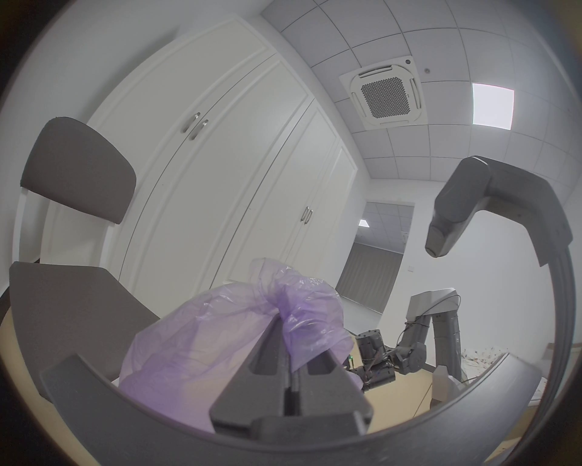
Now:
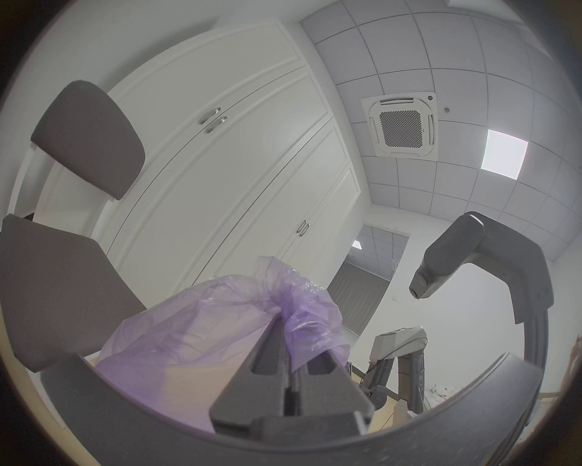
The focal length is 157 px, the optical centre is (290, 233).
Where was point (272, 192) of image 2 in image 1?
[269, 184]
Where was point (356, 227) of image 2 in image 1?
[359, 206]
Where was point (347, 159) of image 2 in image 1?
[337, 138]
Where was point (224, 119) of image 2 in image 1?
[205, 123]
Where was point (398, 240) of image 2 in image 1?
[403, 211]
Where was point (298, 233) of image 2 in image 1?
[303, 221]
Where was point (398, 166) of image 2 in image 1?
[390, 136]
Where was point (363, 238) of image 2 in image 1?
[368, 216]
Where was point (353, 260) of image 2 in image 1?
[363, 240]
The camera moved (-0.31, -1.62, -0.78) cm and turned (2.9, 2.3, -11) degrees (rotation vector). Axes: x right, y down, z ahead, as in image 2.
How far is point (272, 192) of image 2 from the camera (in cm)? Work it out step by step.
Match in image 1: (269, 184)
Lens distortion: small
Without the rotation = (269, 184) rotated by (-2.9, -2.3, 11) degrees = (272, 189)
Shift in y = 189 - 192 = -3 px, too small to triangulate
Depth ~ 81.3 cm
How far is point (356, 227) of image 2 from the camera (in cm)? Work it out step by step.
Match in image 1: (359, 206)
Lens distortion: small
Without the rotation = (359, 206) rotated by (-2.9, -2.3, 11) degrees = (354, 227)
Shift in x = 354 - 356 = -2 px, too small to triangulate
Depth ~ 292.0 cm
